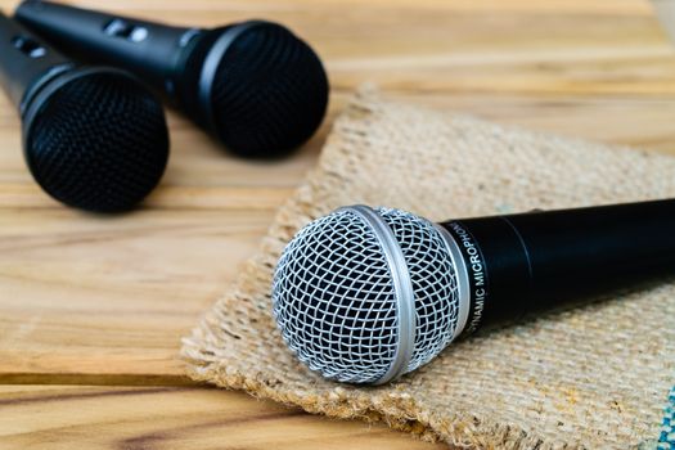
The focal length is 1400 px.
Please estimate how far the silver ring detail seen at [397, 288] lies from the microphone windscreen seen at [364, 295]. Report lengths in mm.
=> about 10 mm
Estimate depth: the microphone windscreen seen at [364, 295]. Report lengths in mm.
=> about 401 mm
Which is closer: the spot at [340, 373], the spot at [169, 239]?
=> the spot at [340, 373]
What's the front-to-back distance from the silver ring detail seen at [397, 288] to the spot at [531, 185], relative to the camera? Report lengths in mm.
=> about 129 mm
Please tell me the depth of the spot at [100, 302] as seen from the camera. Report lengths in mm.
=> about 473 mm
